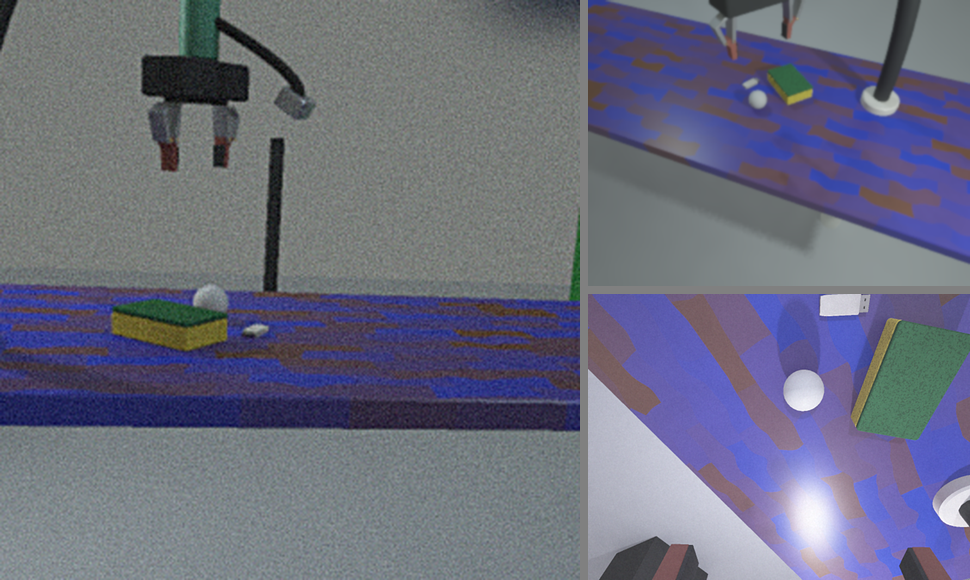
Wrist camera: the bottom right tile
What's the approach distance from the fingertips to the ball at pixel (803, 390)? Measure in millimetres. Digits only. 141
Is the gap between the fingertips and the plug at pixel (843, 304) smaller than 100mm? no
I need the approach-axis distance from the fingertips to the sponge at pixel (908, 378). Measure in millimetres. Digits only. 149
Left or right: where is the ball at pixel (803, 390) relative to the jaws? right
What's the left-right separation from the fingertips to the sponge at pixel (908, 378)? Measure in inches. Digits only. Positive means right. 4.5
